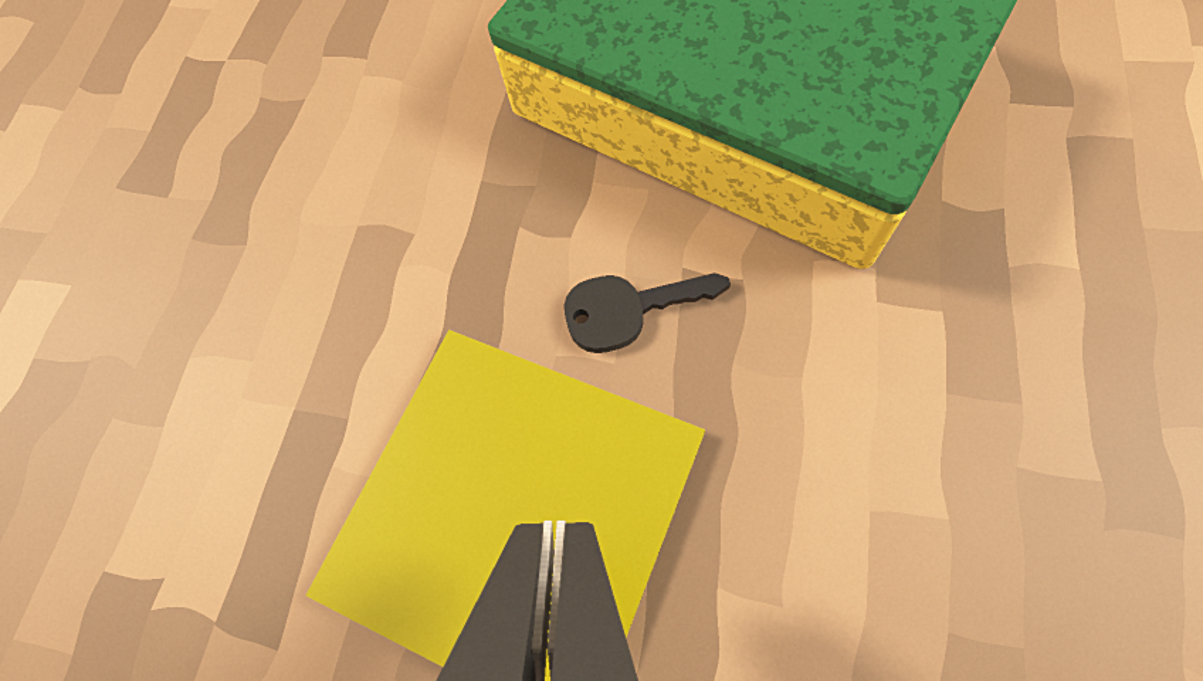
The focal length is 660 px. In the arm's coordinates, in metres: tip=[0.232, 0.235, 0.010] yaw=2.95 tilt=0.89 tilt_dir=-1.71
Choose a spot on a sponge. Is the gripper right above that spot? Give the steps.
Sponge: at (758, 98)
Spot straight below the gripper: (578, 549)
Gap right in the picture ~ 0.045 m
Gap up in the picture ~ 0.095 m
Picture right, in the arm's axes = (cos(yaw), sin(yaw)) = (cos(2.95), sin(2.95)) = (-0.982, 0.190)
Picture up, in the arm's axes = (-sin(yaw), cos(yaw)) = (-0.190, -0.982)
Move = gap right * picture right + gap up * picture up = 0.045 * (-0.982, 0.190) + 0.095 * (-0.190, -0.982) = (-0.062, -0.085) m
New position = tip + move = (0.232, 0.235) + (-0.062, -0.085) = (0.170, 0.150) m
Length of the move = sqrt((-0.062)**2 + (-0.085)**2) = 0.105 m
Lined up (within 0.02 m)? 0.105 >= 0.02, so no
